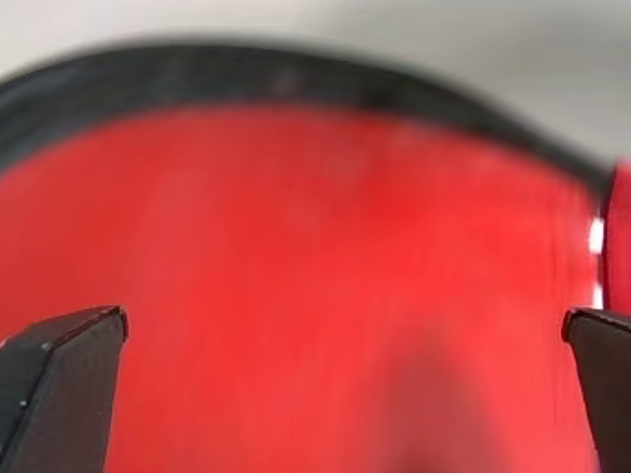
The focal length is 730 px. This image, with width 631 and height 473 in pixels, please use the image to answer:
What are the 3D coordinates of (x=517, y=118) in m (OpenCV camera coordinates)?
(0.055, -0.032, 0.202)

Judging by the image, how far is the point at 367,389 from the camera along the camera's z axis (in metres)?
0.119

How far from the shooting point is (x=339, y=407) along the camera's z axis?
0.380 feet

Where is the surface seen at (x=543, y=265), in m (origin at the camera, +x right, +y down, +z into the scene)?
(0.046, 0.006, 0.150)

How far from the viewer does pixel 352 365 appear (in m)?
0.122

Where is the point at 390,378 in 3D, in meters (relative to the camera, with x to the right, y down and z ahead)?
(0.012, 0.024, 0.122)

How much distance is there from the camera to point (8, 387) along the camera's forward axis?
6.8 centimetres

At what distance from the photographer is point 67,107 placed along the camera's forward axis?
167 millimetres

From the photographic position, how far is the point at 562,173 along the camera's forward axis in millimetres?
169

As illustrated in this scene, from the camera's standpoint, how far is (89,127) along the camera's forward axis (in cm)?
16.5

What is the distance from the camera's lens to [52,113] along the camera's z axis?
0.540ft

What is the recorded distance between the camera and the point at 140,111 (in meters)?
0.171
